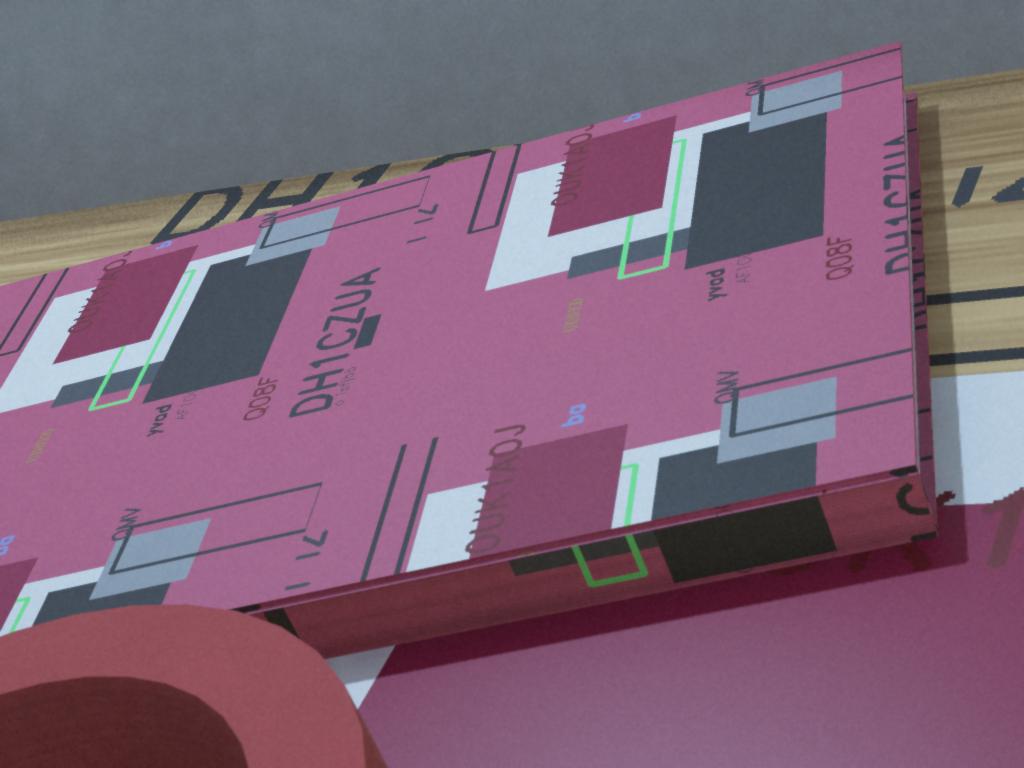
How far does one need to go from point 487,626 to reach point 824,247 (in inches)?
3.50

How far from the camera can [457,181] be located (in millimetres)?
433

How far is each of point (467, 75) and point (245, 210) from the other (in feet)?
0.853

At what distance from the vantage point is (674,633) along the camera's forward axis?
0.306 m

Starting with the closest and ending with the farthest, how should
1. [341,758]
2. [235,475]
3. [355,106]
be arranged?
[341,758] < [235,475] < [355,106]

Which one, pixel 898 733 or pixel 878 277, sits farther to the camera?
pixel 878 277

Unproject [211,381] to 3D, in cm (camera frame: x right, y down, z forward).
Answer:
(-5.6, 0.0, 39.8)

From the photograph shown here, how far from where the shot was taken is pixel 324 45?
0.756 m

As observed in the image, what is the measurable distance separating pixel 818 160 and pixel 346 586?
12.3cm

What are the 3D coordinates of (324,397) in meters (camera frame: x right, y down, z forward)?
(-0.033, 0.002, 0.377)

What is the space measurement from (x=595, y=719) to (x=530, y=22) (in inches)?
17.85

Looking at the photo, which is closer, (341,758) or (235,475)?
(341,758)

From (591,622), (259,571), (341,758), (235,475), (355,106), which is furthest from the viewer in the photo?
(355,106)

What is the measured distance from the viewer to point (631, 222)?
1.281 ft

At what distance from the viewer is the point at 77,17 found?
0.790 meters

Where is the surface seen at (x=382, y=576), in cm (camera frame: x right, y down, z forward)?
(-2.0, 2.9, 32.3)

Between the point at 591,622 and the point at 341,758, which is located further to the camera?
the point at 591,622

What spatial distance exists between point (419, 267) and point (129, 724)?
159 mm

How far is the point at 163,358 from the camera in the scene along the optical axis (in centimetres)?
41.4

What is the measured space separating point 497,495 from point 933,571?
0.070 m

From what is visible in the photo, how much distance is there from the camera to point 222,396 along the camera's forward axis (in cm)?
39.1

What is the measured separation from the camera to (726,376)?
1.098ft

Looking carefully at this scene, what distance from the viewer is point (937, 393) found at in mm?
333
